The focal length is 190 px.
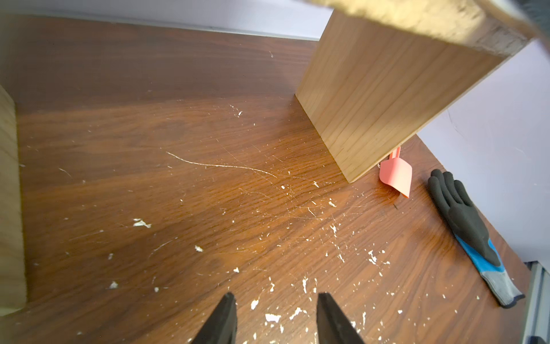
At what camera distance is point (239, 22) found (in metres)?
0.398

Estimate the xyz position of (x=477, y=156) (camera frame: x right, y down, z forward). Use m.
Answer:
(0.477, -0.068, 0.454)

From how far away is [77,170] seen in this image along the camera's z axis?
191 mm

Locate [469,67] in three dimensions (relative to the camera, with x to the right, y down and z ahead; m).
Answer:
(0.181, -0.105, 0.180)

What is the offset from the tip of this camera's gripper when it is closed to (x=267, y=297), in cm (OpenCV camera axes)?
(-0.9, 5.7, 10.6)

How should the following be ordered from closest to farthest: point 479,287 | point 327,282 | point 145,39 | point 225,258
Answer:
point 225,258 → point 327,282 → point 145,39 → point 479,287

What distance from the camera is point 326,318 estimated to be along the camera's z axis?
76mm

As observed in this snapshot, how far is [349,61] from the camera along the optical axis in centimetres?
27.7

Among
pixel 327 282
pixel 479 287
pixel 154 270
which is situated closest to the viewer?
pixel 154 270

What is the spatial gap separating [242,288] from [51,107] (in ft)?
0.897

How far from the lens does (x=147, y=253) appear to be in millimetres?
181

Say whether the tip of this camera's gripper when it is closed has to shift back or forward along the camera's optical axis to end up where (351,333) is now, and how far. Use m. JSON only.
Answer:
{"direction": "back", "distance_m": 0.028}

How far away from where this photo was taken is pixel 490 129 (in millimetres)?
426

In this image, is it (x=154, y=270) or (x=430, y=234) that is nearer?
(x=154, y=270)

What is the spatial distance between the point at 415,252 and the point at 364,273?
116 mm

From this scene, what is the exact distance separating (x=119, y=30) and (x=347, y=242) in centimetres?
44.8

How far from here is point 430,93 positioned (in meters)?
0.208

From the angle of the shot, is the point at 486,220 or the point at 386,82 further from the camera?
the point at 486,220

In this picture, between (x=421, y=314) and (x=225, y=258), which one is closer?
(x=225, y=258)

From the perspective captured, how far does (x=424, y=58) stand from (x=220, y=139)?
252 millimetres

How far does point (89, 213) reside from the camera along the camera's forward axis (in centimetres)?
17.9

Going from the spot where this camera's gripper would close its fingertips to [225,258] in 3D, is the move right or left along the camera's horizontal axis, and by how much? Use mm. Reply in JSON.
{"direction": "left", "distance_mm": 53}

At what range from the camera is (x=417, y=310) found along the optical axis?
262mm

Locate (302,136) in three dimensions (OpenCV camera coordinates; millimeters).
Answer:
(47, -81, 332)

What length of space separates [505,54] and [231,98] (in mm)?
303

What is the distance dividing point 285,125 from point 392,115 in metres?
0.156

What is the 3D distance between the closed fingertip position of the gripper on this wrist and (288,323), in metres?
0.131
